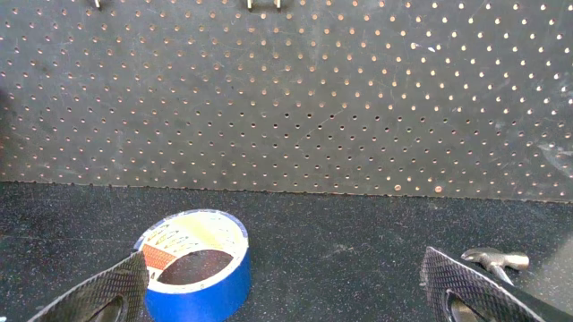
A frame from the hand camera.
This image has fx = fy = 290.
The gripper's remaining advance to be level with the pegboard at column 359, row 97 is 24.8 centimeters.
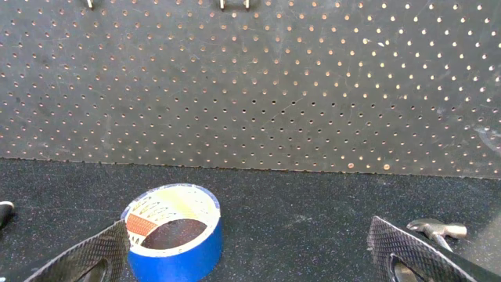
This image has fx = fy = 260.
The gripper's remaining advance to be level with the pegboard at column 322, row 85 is 24.7 centimeters.
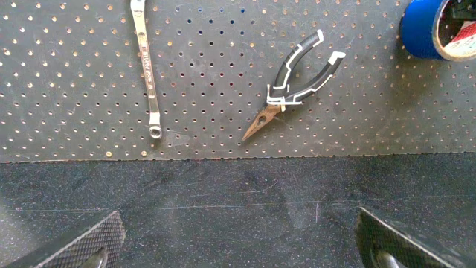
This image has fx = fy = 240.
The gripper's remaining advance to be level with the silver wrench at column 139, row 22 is 21.8 centimeters.
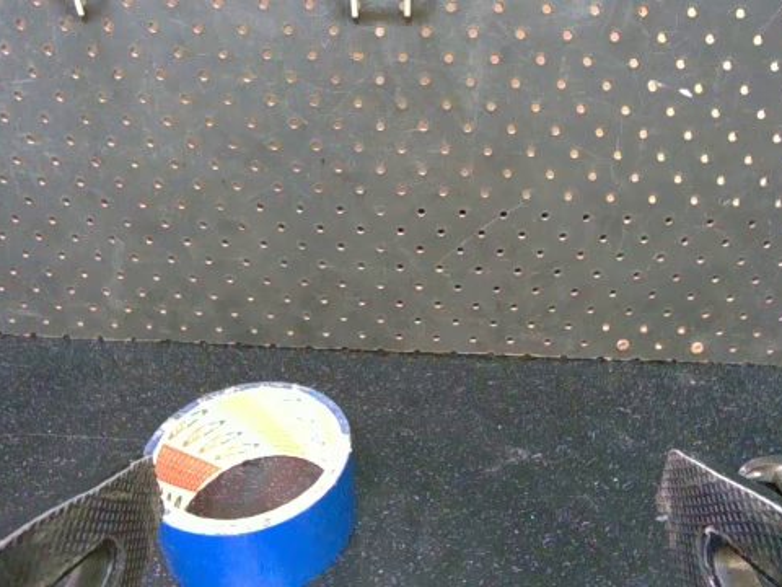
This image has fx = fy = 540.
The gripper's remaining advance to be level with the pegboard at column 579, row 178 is 24.7 centimeters.
